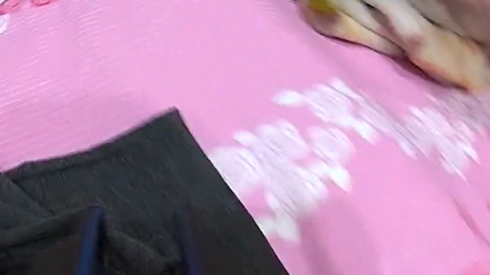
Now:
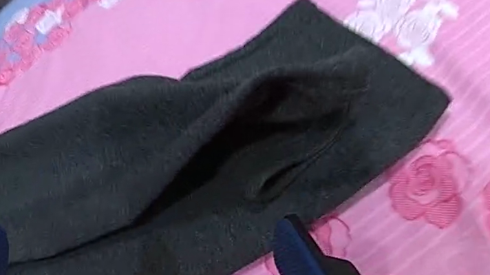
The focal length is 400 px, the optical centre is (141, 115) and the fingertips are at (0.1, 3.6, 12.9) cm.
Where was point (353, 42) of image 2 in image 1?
[210, 184]
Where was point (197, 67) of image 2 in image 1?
[33, 162]
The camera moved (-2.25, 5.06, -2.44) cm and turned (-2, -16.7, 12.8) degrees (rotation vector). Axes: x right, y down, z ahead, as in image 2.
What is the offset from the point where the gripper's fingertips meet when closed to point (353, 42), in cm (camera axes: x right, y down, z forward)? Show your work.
Match in image 1: (210, 184)
Lens distortion: too large to triangulate
Depth ≈ 18.3 cm
Right of the camera ≈ 11.0 cm
Down from the camera ≈ -3.8 cm
From the fingertips = (right, down, depth) − fingertips = (11.0, -3.8, 18.3) − (0.1, 3.6, 12.9) = (10.9, -7.4, 5.4) cm
Between the fingers? no
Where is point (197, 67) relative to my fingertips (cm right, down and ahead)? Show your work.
Match in image 1: (33, 162)
Lens distortion: small
Corrected for the turn = (33, 162) rotated by (2, 16.7, -12.8) degrees = (162, 156)
Parallax in y = 156 − 67 = 89 px
Pixels from centre = 156 − 115 = 41 px
Depth = (focal length × move down − pixels from centre × move ahead) / parallax = (400 × 5.06 − 41 × (-2.44)) / 89 = (2024 − (-100.04)) / 89 = 2124.04 / 89 = 23.9 cm
Right of the camera = (x − centre x) × depth / focal length = (197 − 141) × 23.9 / 400 = 3.3 cm
Down from the camera = (y − centre y) × depth / focal length = (67 − 115) × 23.9 / 400 = -2.9 cm
From the fingertips = (right, down, depth) − fingertips = (3.3, -2.9, 23.9) − (0.1, 3.6, 12.9) = (3.2, -6.5, 11.0) cm
Between the fingers? no
